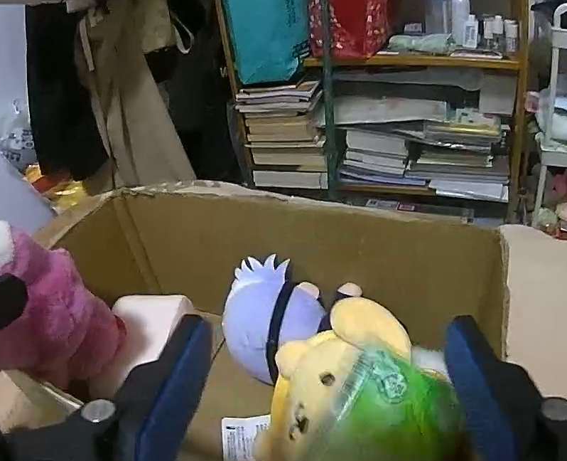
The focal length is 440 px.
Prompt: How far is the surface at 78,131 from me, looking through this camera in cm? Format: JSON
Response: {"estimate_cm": 98.6}

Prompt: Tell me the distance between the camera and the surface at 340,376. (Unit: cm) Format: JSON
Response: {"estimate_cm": 18.6}

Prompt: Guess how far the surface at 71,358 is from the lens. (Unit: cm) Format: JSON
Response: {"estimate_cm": 18.3}

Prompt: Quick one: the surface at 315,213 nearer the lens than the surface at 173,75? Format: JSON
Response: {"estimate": true}

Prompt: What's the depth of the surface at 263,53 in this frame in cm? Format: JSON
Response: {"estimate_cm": 92.0}

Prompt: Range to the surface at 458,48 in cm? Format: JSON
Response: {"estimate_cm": 84.4}

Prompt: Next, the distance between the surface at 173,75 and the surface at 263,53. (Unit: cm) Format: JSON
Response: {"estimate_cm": 29.2}

